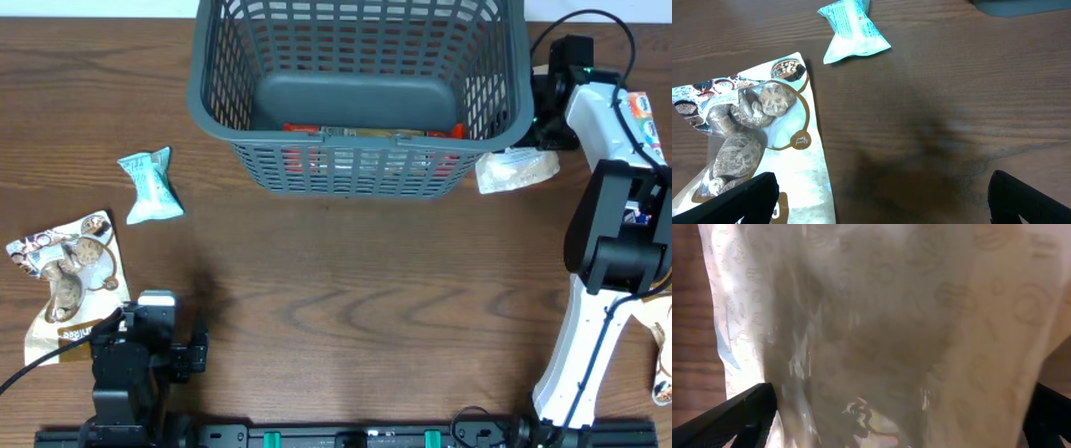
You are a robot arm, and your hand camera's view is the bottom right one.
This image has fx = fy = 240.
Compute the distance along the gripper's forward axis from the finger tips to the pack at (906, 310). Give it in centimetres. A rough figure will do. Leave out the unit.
1
